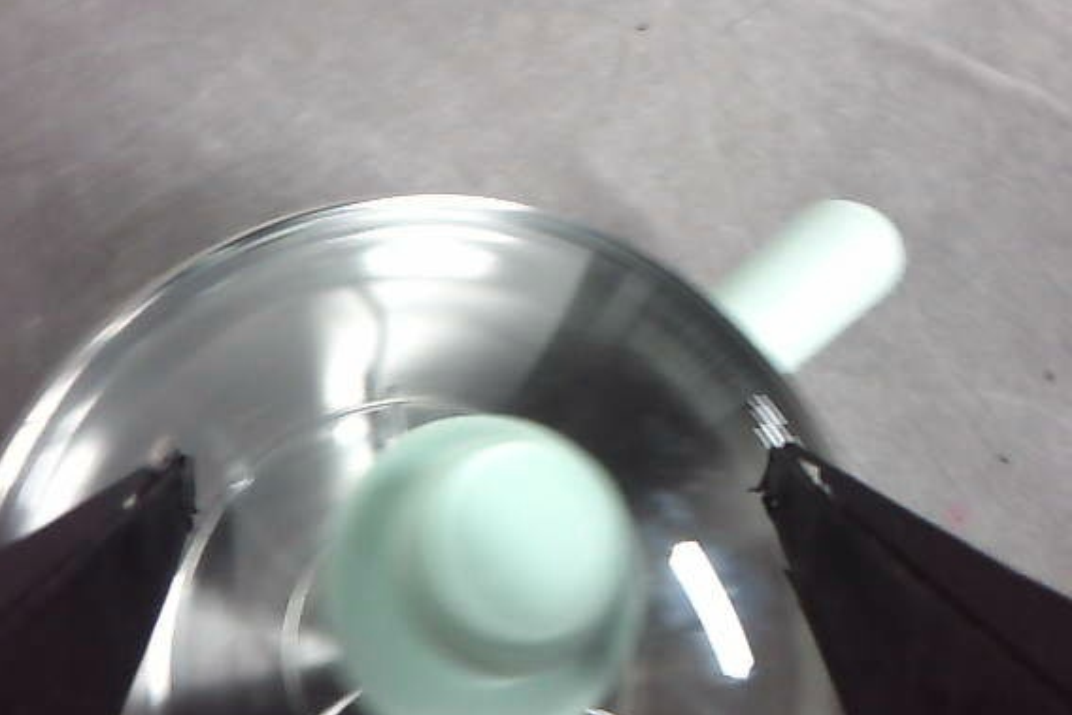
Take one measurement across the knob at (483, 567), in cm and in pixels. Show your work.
Real span ≈ 4.7 cm
Edge pixels: (321, 567), (636, 567)
Span in the image = 636 − 321 = 315 px
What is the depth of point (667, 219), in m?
0.37
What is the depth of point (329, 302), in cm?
17.1
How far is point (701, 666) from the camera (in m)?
0.16
